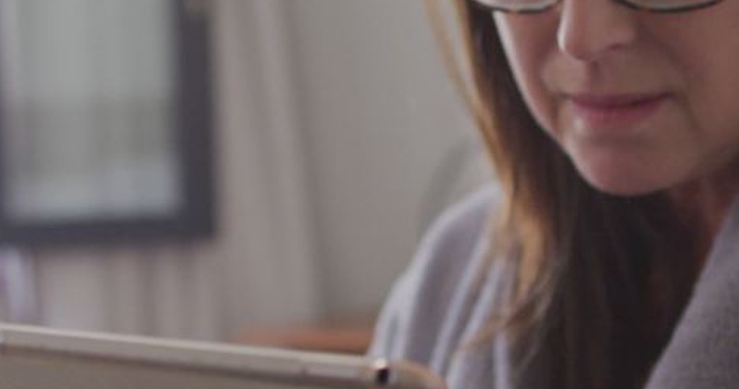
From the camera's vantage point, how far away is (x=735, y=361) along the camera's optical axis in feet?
2.79

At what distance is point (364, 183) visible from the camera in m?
2.75

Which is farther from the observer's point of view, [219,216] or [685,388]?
[219,216]

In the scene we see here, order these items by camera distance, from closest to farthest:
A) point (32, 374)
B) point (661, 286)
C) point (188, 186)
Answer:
point (32, 374)
point (661, 286)
point (188, 186)

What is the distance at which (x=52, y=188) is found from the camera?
2.43 m

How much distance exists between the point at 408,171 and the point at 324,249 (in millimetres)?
254

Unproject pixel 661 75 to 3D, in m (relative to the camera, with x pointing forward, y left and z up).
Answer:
(0.85, -0.17, 0.07)

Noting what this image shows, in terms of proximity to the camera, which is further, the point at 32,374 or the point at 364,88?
the point at 364,88

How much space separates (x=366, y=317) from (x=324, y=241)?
0.22 m

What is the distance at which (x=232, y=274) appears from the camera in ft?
8.73

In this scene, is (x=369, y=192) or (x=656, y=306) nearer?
(x=656, y=306)

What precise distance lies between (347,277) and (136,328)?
0.43 meters

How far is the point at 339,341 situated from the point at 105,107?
1.83ft

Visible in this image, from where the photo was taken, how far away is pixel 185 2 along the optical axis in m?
2.51

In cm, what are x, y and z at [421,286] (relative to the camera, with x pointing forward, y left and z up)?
(118, -4, -7)

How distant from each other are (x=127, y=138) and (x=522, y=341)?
158cm

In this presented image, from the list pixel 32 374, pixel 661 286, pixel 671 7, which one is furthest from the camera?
pixel 661 286

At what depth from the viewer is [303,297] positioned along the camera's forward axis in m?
2.73

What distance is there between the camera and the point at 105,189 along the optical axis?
8.17 feet

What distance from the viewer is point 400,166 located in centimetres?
269

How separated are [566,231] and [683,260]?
87 mm

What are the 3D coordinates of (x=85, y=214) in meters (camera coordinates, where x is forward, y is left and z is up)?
(2.46, 0.46, -0.03)

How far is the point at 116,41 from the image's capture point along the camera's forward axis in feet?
8.14
